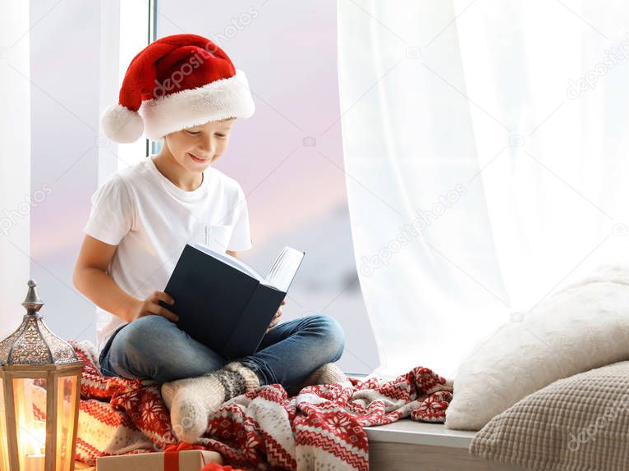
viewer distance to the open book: 290cm
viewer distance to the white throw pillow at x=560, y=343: 273cm
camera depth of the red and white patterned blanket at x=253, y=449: 275cm
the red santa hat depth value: 308cm
